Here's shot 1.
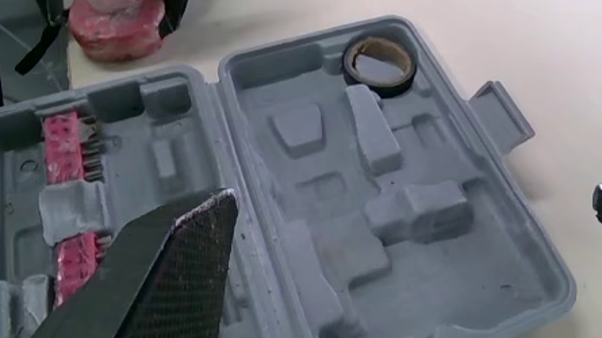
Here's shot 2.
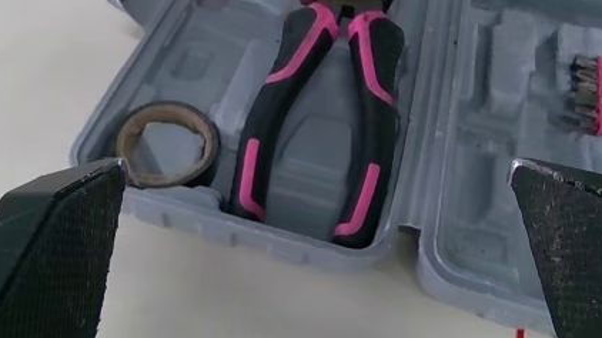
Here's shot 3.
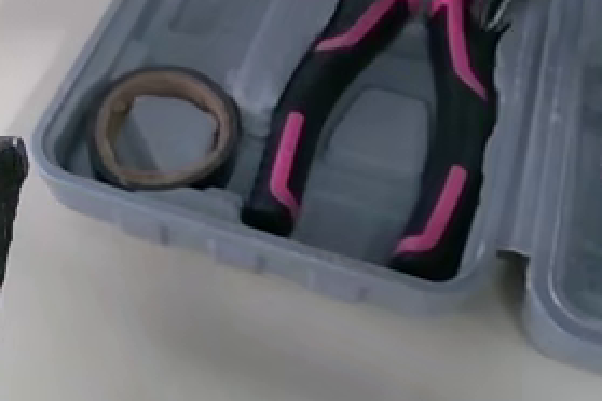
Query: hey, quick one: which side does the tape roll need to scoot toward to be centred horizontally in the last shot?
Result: Right
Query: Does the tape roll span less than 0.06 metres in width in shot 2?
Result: Yep
